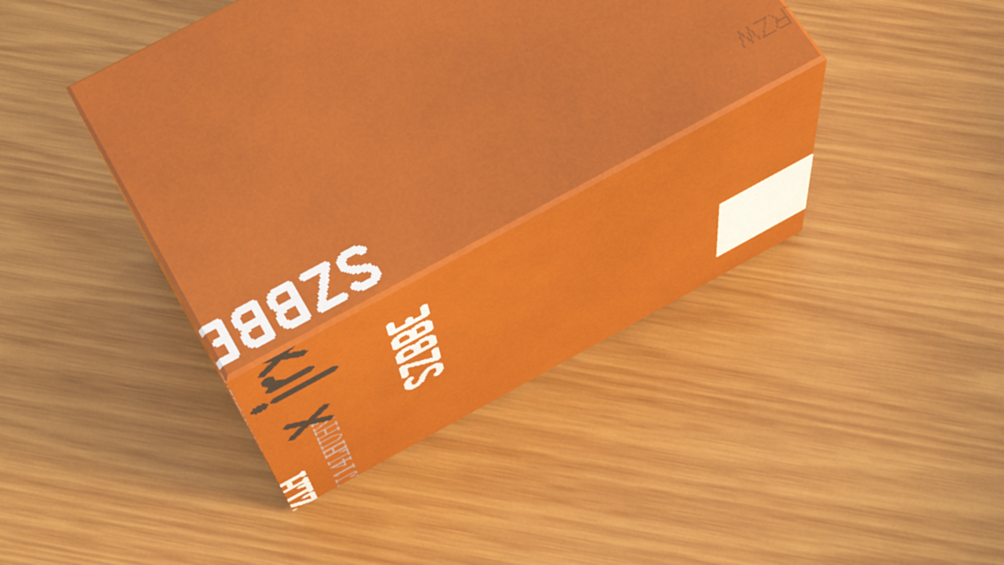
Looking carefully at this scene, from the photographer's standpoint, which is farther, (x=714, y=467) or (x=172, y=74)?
(x=714, y=467)

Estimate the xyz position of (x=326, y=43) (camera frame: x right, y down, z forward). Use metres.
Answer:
(-0.032, -0.043, 0.375)

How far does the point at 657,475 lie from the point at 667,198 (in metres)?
0.06

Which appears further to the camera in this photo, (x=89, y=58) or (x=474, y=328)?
(x=89, y=58)

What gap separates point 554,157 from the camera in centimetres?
36.3

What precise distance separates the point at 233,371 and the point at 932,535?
0.14 metres

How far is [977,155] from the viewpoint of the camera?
0.44 m

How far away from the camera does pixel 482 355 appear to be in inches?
15.70

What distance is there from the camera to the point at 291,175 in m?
0.36

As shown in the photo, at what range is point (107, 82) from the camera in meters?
0.38

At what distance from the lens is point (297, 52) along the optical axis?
37.5 cm

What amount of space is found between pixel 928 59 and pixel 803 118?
75 millimetres

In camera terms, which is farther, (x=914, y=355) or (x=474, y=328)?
(x=914, y=355)

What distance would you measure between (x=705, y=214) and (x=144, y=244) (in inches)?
4.83

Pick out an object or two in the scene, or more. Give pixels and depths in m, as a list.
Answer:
- box [445, 193]: 0.361 m

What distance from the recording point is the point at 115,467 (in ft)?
1.38

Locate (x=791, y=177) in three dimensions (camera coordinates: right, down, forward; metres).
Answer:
(0.056, -0.020, 0.405)

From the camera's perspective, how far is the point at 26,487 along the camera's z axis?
1.382 ft
